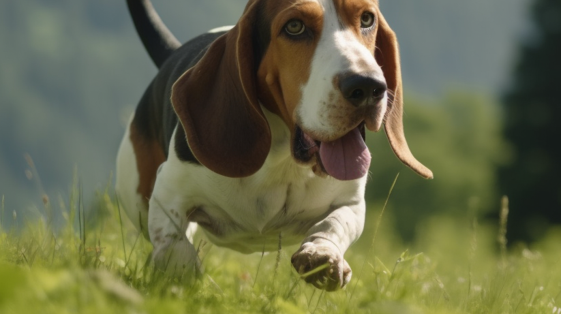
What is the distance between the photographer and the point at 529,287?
4.39 m

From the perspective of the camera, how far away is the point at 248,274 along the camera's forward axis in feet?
14.3

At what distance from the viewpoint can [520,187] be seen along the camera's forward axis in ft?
97.7

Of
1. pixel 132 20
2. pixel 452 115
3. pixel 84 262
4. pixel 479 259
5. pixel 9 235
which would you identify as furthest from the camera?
pixel 452 115

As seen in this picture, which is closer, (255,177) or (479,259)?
(255,177)

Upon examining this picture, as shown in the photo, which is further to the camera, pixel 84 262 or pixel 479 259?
pixel 479 259

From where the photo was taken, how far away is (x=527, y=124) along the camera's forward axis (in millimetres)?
30306

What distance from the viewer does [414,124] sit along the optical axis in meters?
50.9

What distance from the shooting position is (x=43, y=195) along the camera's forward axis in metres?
4.43

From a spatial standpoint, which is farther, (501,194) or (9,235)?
(501,194)

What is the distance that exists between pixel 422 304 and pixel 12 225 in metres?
2.00

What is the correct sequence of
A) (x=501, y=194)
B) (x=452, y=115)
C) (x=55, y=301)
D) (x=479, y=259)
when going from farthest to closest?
1. (x=452, y=115)
2. (x=501, y=194)
3. (x=479, y=259)
4. (x=55, y=301)

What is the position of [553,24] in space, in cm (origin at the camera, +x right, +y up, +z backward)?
(878, 428, -2993)

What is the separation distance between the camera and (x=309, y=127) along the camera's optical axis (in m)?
3.62

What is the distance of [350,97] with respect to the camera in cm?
347

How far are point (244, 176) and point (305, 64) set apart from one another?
60cm

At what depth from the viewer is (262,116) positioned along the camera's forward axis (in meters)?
3.95

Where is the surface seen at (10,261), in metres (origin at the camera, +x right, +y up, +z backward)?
(-0.95, -0.37, -3.32)

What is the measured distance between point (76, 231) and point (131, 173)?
976 millimetres

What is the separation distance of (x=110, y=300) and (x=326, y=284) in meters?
1.07

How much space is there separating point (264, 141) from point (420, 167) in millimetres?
728

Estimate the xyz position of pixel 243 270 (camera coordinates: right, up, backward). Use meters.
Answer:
(-0.19, -0.56, -4.65)

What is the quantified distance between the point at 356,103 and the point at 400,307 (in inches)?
44.8
